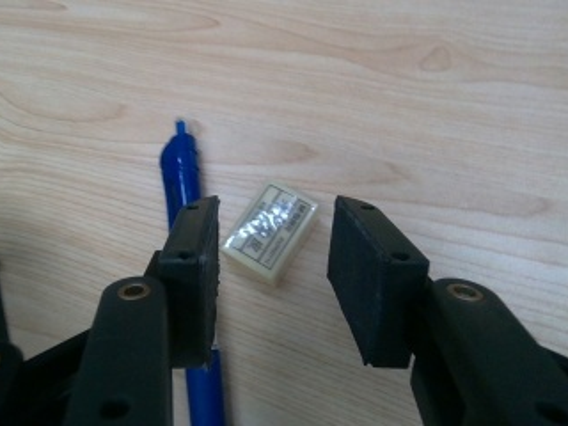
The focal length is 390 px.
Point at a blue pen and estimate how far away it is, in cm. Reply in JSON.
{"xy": [178, 160], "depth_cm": 15.5}
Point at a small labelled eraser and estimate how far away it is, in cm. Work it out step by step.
Pixel: (265, 240)
Edges: (248, 267), (295, 192)
Size in the image = sqrt((295 - 248)^2 + (267 - 192)^2) = 89 px
True size ≈ 3.2 cm
Depth = focal length * true size / size in the image = 390 * 3.2 / 89 = 14.0 cm
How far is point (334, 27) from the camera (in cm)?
18.3
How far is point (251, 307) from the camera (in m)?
0.137
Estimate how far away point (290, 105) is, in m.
0.169
